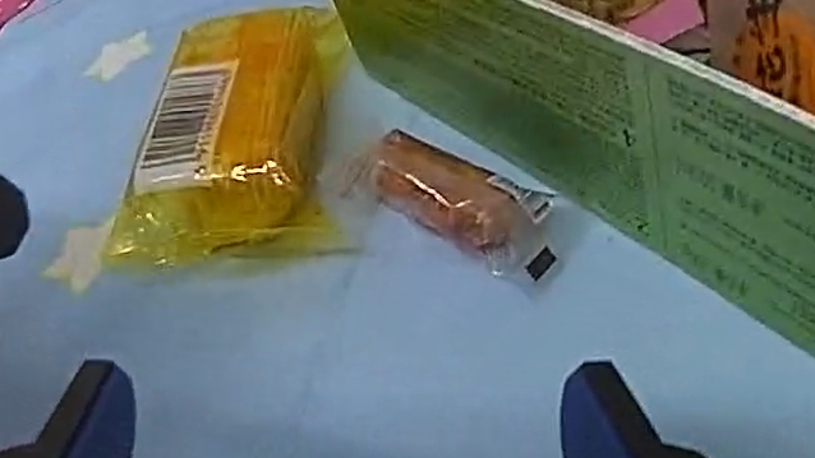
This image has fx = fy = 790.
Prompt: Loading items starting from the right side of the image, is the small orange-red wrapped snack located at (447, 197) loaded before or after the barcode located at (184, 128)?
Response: before

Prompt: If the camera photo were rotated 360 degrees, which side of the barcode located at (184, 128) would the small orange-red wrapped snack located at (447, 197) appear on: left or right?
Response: right

